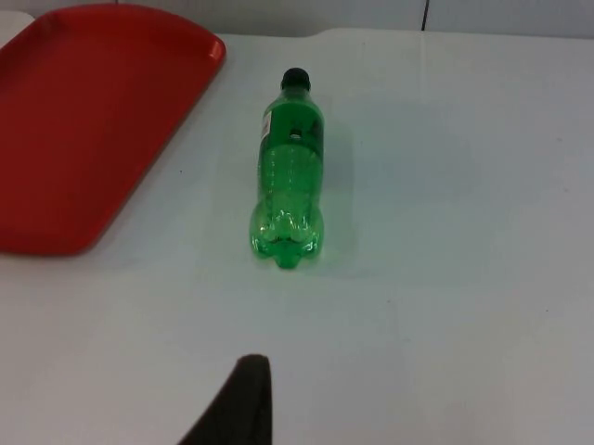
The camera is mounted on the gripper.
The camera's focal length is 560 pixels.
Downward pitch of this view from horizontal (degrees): 48 deg
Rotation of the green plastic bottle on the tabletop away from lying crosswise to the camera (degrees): 88 deg
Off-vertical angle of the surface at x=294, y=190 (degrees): 77 deg
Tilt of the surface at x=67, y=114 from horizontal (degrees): 0 deg
